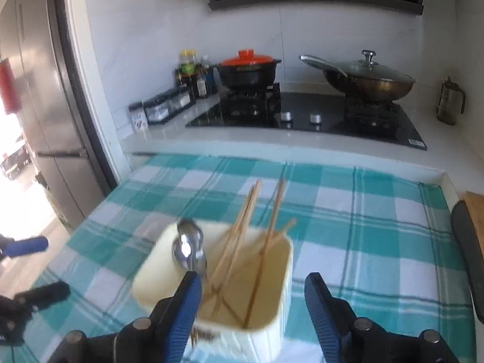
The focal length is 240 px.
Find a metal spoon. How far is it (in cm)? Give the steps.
Location: (188, 253)
Edge pixels: (172, 250), (202, 246)
Size in the image = √((202 - 172)² + (250 - 246)²) = 30 px
True size ≈ 4.0 cm
Depth = focal length × true size / size in the image = 240 × 4.0 / 30 = 32.0 cm
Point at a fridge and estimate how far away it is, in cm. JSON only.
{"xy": [54, 117], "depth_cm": 74.4}
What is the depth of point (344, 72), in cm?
54.5
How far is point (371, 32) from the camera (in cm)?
70.4
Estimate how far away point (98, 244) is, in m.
0.466
